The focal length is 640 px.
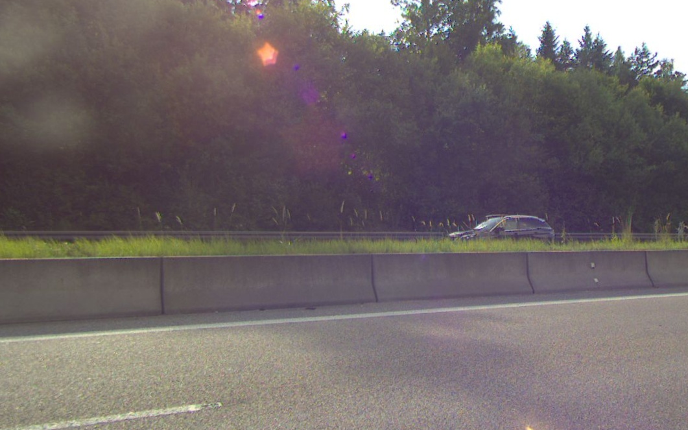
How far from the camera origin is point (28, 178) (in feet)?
94.6

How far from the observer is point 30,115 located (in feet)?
111

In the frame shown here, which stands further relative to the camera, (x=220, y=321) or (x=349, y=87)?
(x=349, y=87)

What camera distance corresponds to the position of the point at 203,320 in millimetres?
8736

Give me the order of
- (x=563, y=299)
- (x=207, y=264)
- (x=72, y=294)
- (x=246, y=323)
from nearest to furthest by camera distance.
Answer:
(x=246, y=323), (x=72, y=294), (x=207, y=264), (x=563, y=299)

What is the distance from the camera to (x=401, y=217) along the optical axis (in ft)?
120

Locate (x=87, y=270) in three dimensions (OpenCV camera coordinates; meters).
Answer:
(-3.57, 0.75, 9.30)

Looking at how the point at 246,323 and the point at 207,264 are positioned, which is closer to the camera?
the point at 246,323

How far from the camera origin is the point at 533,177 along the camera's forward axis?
38053 millimetres

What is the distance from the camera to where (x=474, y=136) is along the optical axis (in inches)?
1482

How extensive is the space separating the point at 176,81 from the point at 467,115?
1586 centimetres

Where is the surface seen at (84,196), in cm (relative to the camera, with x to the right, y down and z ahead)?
(-1151, -77, 2970)

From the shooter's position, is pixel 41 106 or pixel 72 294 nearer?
pixel 72 294

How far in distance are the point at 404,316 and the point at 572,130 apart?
3671 cm

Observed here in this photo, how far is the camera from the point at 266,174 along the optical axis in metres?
33.2

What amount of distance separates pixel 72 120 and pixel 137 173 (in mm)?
6969

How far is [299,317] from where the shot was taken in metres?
8.92

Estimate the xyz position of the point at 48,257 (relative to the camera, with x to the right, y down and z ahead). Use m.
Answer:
(-4.03, 0.56, 9.15)

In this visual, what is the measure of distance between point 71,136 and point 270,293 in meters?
20.9

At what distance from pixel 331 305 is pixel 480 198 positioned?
33801mm

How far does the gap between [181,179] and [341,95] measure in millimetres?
9651

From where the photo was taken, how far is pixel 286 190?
3362 cm

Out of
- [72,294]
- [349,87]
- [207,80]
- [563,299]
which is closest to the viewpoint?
[72,294]
